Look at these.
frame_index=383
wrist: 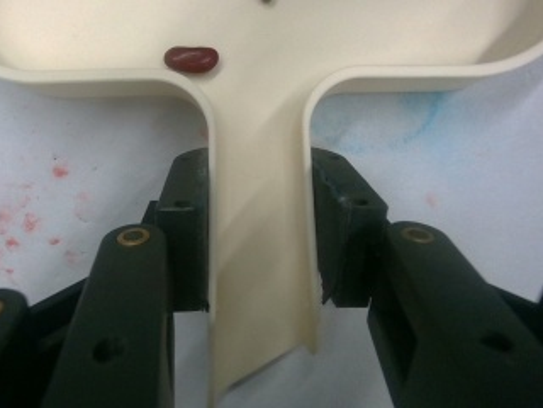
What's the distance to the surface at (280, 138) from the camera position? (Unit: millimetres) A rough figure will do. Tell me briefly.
105 mm, roughly.
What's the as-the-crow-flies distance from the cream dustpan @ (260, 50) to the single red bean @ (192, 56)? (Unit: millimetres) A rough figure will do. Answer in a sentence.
That's roughly 20 mm.
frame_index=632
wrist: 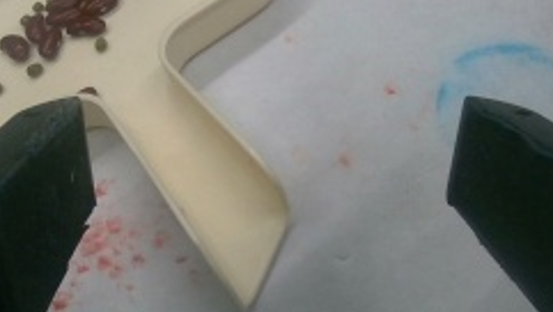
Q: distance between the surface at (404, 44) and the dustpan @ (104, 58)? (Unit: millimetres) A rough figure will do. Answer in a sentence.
I get 111 mm.
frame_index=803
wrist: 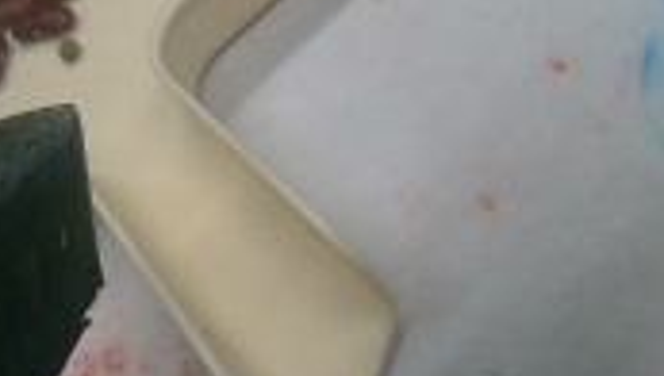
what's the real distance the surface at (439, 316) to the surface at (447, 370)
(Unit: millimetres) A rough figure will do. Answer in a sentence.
I get 9 mm.
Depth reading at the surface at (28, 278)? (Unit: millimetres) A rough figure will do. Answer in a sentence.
The depth is 91 mm.
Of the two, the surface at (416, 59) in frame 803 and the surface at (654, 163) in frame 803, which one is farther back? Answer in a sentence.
The surface at (416, 59) in frame 803 is the farther one.
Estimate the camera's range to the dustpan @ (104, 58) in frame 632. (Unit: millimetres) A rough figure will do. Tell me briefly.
Maybe 188 mm.
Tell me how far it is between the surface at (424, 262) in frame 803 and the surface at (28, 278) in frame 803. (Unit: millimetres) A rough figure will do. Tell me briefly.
70 mm
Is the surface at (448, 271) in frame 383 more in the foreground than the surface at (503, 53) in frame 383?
Yep
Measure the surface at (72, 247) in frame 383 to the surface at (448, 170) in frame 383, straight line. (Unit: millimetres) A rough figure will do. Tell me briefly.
approx 117 mm
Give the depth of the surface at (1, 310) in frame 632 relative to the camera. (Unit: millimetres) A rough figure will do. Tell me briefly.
71 mm or so.
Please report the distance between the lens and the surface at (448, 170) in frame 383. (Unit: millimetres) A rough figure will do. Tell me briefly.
117 mm, roughly.
